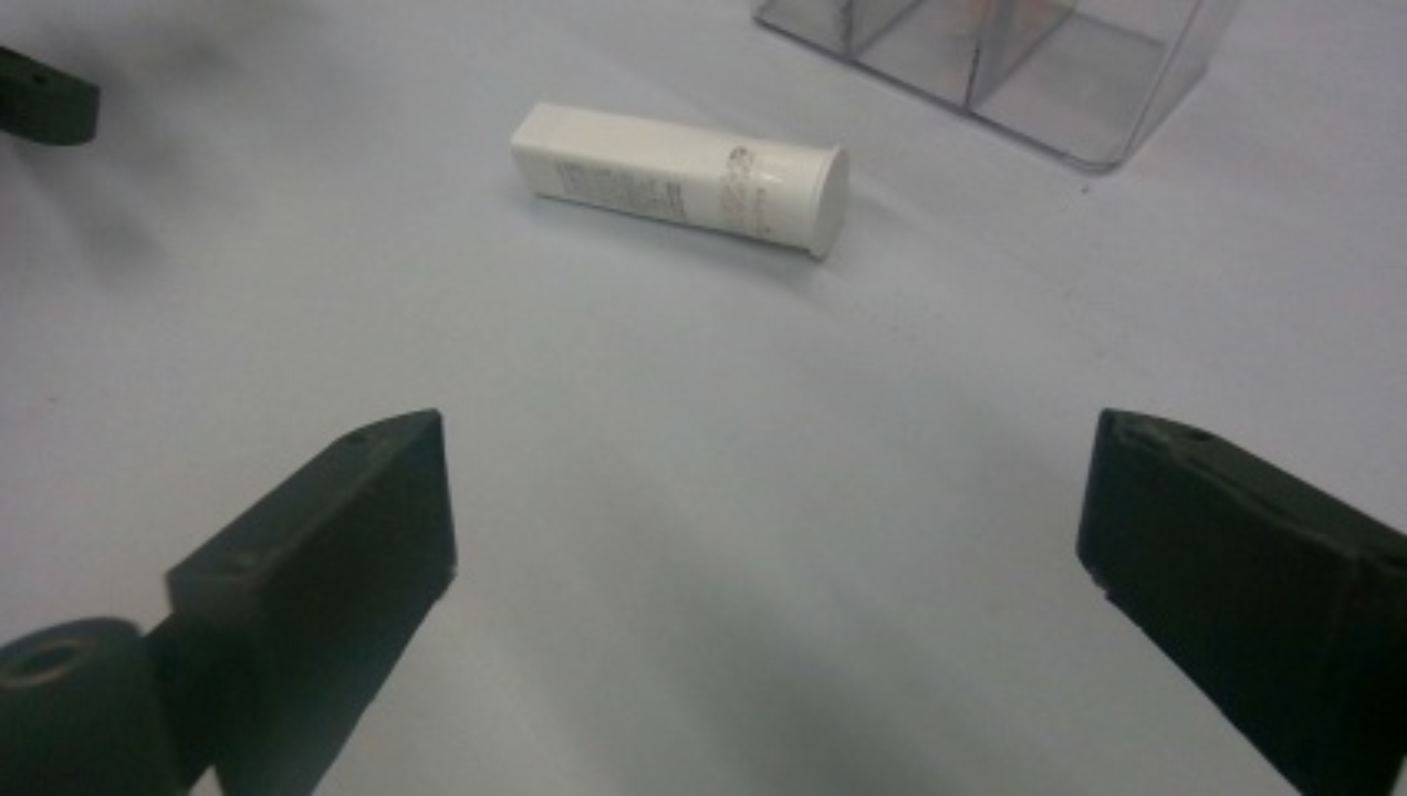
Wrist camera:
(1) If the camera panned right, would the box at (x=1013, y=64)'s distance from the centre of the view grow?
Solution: No.
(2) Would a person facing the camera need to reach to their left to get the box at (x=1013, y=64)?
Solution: Yes.
